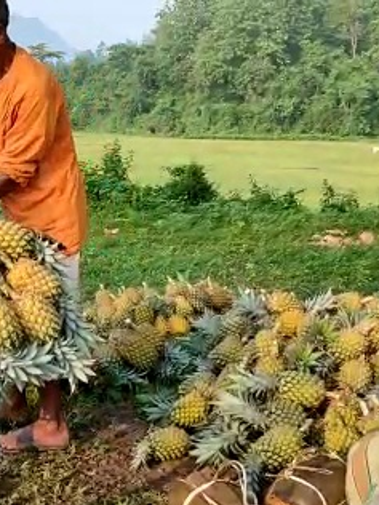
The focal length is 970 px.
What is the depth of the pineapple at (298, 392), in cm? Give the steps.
Opposite edges: (276, 389), (326, 389)
Physical size ≈ 18.1 cm
Apparent size = 326 - 276 = 50 px
Depth = focal length · physical size / apparent size = 970 · 18.1 / 50 = 351.1 cm
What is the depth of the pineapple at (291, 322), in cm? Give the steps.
Opposite edges: (275, 319), (306, 319)
Physical size ≈ 13.0 cm
Apparent size = 306 - 275 = 31 px
Depth = focal length · physical size / apparent size = 970 · 13.0 / 31 = 406.8 cm
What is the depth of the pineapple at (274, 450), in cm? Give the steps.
Opposite edges: (260, 463), (299, 429)
Physical size ≈ 17.7 cm
Apparent size = √((299 - 260)² + (463 - 429)²) = 52 px
Depth = focal length · physical size / apparent size = 970 · 17.7 / 52 = 330.2 cm
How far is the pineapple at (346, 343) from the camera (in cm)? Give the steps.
Opposite edges: (328, 345), (367, 345)
Physical size ≈ 15.3 cm
Apparent size = 367 - 328 = 39 px
Depth = focal length · physical size / apparent size = 970 · 15.3 / 39 = 380.5 cm
